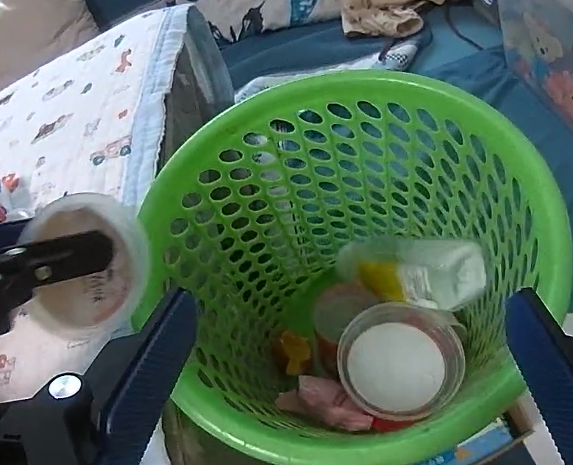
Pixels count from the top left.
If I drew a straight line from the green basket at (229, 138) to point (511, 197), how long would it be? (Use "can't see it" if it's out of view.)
0.207 metres
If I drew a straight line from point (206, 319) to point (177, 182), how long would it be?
0.100 metres
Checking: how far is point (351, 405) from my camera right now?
0.322 metres
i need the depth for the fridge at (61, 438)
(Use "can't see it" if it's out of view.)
can't see it
